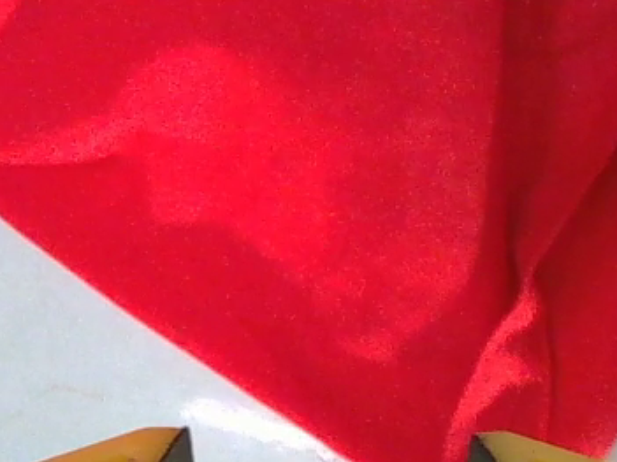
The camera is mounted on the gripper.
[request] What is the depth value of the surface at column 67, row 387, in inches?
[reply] Approximately 8.7 inches.
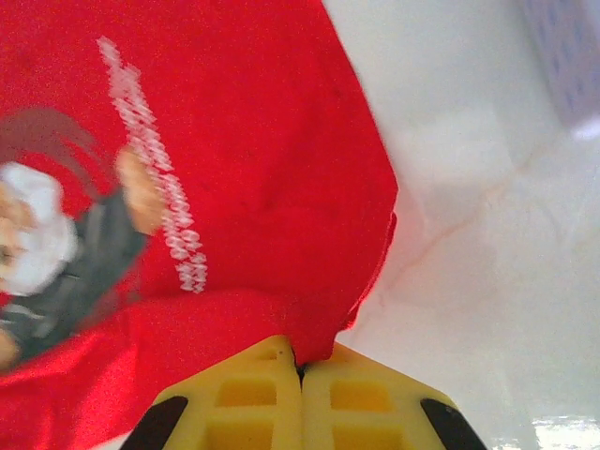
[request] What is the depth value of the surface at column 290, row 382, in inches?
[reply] Approximately 2.7 inches.
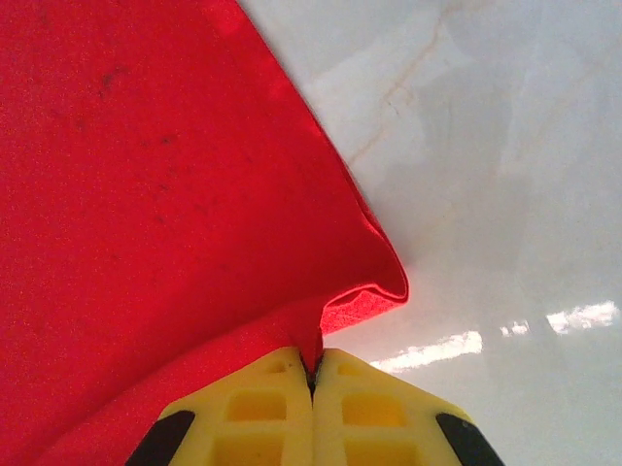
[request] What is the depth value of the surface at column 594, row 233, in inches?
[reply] Approximately 4.7 inches.
